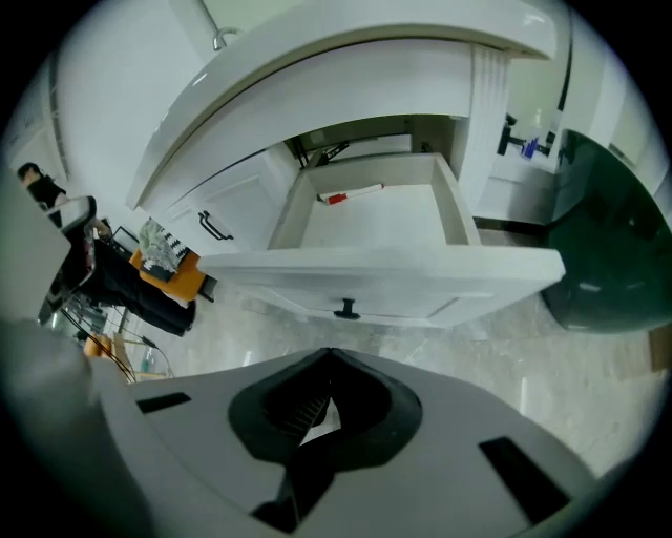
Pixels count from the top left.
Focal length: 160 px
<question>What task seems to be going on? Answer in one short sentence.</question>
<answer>The gripper seems to be putting a marker-like item into a drawer or taking it out.</answer>
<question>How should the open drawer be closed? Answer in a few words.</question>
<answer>Push its front gently inward.</answer>
<question>How far does the camera sit from the floor located at (x=462, y=357)? Tell me briefly.</question>
<answer>About 18.6 inches.</answer>
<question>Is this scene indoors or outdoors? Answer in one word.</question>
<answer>Indoors</answer>
<question>depth from camera for the surface at (x=213, y=241)
Tell me briefly.</question>
<answer>Maybe 19.8 inches.</answer>
